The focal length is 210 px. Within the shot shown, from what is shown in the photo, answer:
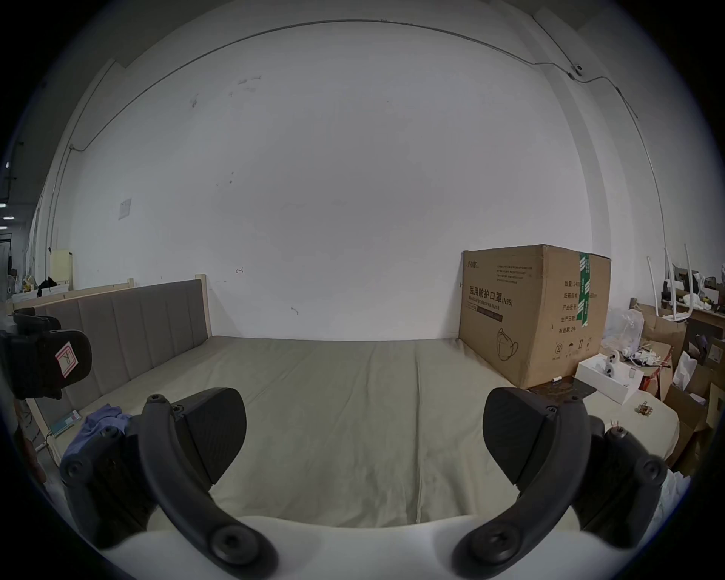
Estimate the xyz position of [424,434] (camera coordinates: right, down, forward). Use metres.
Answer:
(0.152, 0.351, 0.433)

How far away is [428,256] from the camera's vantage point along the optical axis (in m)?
1.09

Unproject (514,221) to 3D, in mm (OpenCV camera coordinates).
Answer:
(921, -422, 1050)

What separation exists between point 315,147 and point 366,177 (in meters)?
0.35

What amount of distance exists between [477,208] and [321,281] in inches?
37.77

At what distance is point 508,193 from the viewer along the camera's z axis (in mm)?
1029

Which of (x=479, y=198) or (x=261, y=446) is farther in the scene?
(x=479, y=198)

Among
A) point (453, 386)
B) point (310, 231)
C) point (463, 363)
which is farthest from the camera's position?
point (310, 231)

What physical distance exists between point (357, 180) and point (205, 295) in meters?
1.11

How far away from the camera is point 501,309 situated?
74.2cm

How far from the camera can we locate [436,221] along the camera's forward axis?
106.6 cm

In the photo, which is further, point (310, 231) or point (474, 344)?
point (310, 231)

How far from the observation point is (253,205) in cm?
104.4

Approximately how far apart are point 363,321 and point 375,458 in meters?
0.78

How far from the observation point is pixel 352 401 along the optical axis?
591 millimetres

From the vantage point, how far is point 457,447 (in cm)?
37.3

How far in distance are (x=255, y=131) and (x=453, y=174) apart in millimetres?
1220

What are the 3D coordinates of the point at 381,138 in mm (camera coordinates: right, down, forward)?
(108, -853, 1003)

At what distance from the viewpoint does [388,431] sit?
1.491ft

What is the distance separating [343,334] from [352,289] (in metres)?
0.25

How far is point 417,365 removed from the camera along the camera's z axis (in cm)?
81.9

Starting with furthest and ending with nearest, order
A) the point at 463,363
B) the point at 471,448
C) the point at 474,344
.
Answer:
the point at 474,344, the point at 463,363, the point at 471,448

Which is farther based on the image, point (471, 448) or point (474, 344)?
point (474, 344)
